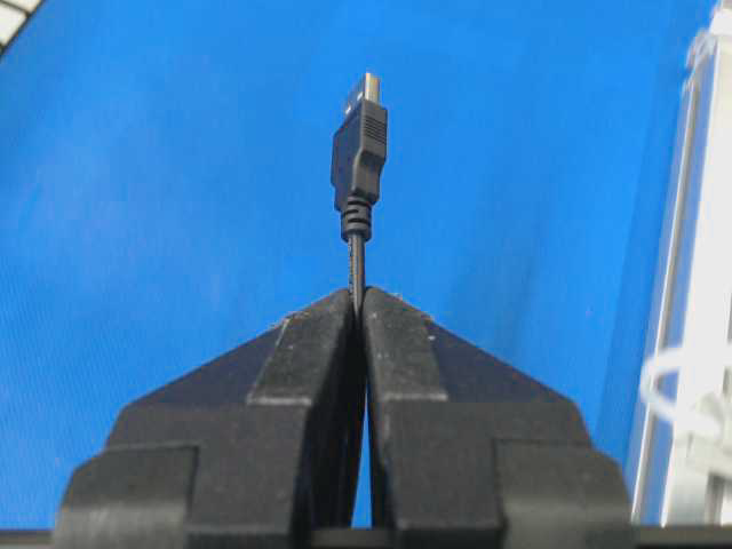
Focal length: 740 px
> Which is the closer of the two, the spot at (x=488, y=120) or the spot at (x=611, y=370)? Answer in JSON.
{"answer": "spot at (x=611, y=370)"}
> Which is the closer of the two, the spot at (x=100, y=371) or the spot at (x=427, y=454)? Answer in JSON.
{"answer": "spot at (x=427, y=454)"}
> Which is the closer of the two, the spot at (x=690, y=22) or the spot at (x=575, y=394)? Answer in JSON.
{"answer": "spot at (x=575, y=394)"}
